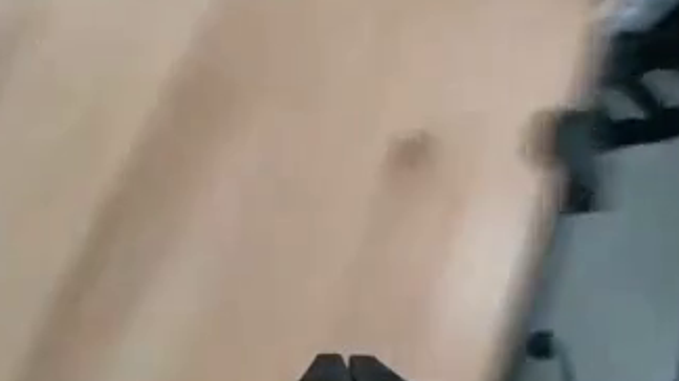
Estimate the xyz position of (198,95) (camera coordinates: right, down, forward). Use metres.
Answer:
(-0.046, -0.030, 0.218)

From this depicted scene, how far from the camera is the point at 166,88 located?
21.2 cm

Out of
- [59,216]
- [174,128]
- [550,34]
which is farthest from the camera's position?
[550,34]

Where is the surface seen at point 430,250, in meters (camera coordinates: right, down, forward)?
(0.035, 0.024, 0.272)

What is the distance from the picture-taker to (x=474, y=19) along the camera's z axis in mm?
305

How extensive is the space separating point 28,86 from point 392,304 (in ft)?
0.484

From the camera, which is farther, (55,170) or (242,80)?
(242,80)

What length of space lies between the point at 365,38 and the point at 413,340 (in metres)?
0.116

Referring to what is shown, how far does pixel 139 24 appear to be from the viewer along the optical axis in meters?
0.209

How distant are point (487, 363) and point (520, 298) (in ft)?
0.117

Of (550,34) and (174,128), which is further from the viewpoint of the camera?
(550,34)

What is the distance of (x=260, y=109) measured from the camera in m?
0.232

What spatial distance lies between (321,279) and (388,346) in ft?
0.131

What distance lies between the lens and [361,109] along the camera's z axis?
25.9cm

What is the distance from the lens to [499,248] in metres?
0.298

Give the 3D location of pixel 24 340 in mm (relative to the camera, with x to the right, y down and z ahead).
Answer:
(-86, 41, 175)

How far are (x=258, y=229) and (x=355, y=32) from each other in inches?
3.41

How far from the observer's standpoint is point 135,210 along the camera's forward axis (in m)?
0.200

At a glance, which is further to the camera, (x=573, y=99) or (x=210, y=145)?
(x=573, y=99)

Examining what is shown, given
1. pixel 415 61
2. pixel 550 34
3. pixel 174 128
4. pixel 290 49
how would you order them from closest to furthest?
pixel 174 128 → pixel 290 49 → pixel 415 61 → pixel 550 34

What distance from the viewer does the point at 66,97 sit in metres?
0.192

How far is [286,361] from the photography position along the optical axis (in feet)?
0.739

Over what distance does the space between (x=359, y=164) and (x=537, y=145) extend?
0.106m
